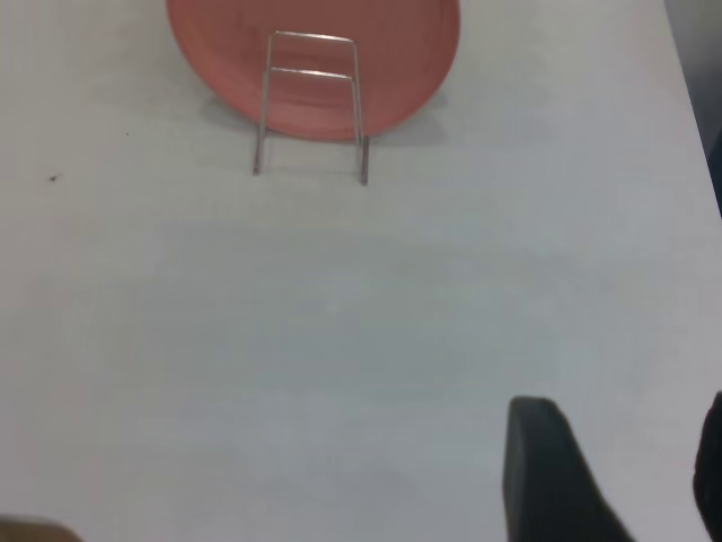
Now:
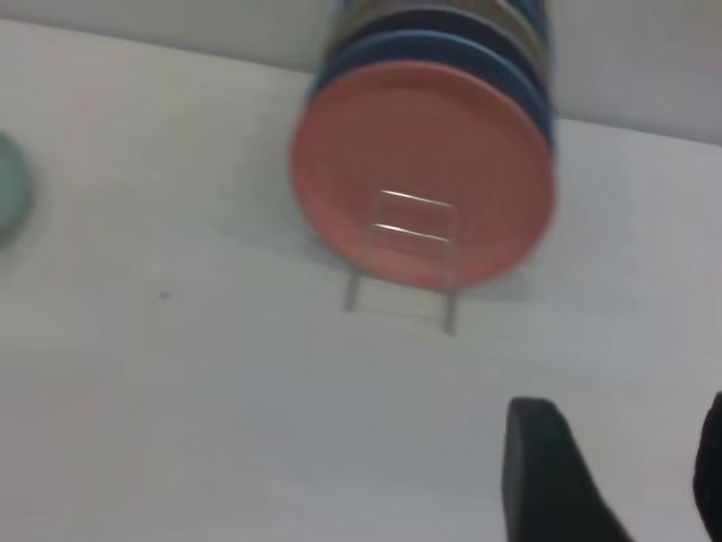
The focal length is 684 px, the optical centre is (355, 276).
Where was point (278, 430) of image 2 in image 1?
[194, 300]
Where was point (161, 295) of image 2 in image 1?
[47, 176]
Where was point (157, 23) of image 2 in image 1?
out of view
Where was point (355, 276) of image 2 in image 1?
[259, 137]
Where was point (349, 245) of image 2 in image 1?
[247, 101]
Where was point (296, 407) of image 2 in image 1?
[210, 275]
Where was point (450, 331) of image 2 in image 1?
[365, 181]
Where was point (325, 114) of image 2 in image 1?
out of view
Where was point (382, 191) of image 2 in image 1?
[276, 32]
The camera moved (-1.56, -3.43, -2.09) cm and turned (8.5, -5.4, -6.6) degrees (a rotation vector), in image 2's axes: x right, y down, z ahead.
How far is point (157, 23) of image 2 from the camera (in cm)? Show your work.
Same point in image 1: out of view, so can't triangulate
Depth by eye: about 76.4 cm
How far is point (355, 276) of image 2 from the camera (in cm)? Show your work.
Same point in image 1: (259, 137)
Lens distortion: small
With the camera's turn undone = (259, 137) rotated by (-8.5, 5.4, 6.6) degrees = (336, 235)
Shift in y = 235 - 276 = -41 px
Pixels from centre = 235 - 276 = -41 px
Depth = (focal length * move down - pixels from centre * move ahead) / shift = (684 * (-3.43) - (-41) * (-2.09)) / (-41) = (-2346.12 - 85.69) / (-41) = -2431.81 / (-41) = 59.3 cm
